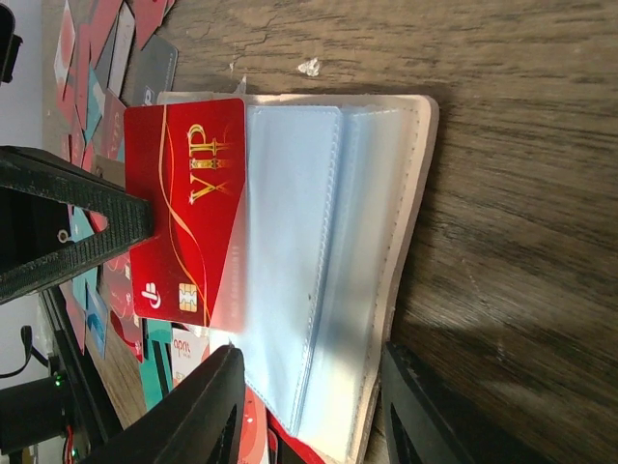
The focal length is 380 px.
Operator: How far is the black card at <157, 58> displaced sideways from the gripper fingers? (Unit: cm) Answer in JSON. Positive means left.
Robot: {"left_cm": 8.5}
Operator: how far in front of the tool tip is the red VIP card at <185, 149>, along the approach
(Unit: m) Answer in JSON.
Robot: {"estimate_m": 0.066}
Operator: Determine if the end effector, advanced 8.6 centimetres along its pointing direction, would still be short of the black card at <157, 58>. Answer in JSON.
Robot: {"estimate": true}
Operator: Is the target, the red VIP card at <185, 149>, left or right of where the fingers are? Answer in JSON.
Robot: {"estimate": "left"}
